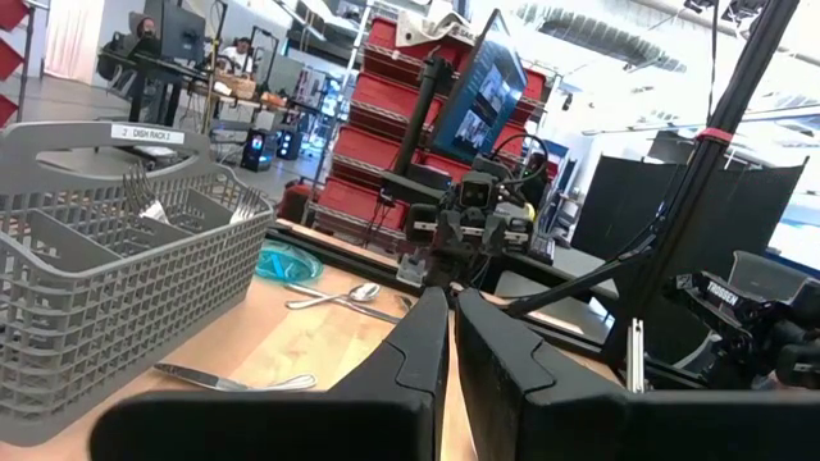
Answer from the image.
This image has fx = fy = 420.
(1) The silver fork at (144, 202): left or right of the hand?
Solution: left
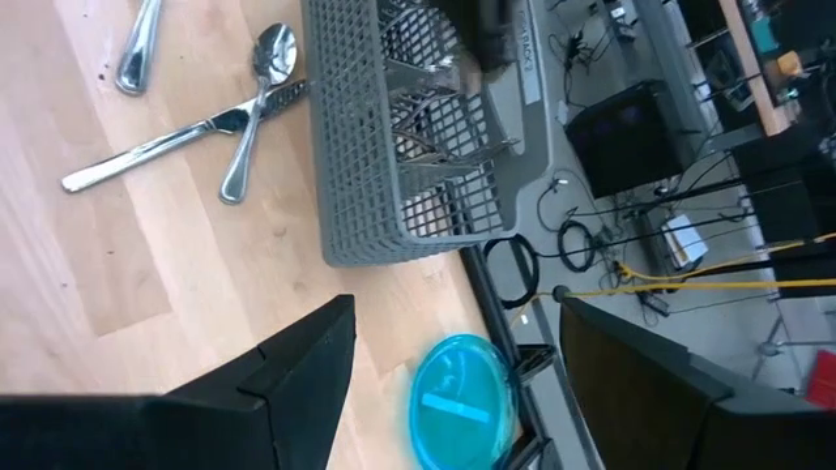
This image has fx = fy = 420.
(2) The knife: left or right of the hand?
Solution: left
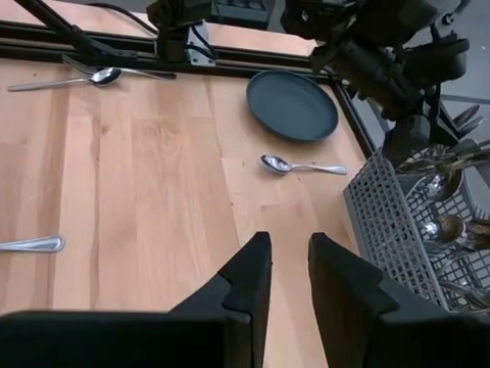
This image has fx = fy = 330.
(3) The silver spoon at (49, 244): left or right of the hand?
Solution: left
